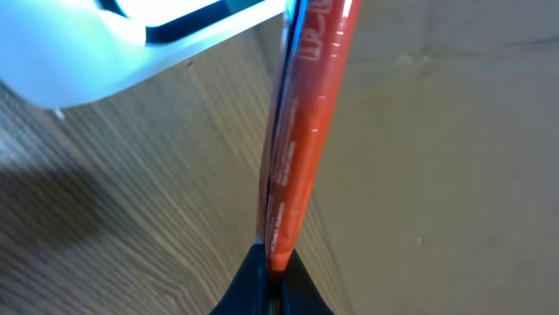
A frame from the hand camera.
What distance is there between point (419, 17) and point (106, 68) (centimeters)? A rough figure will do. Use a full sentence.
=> The distance separating point (419, 17) and point (106, 68) is roughly 17 centimeters.
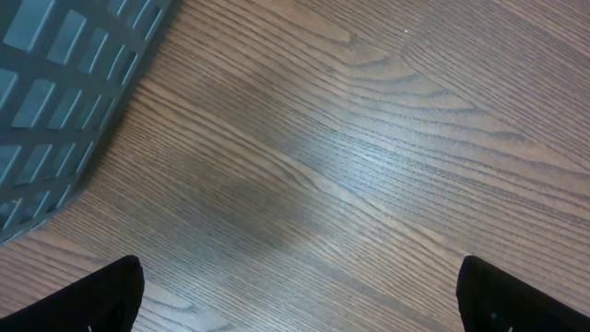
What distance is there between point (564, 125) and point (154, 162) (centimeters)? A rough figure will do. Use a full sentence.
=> The distance separating point (564, 125) and point (154, 162) is roughly 38 centimeters.
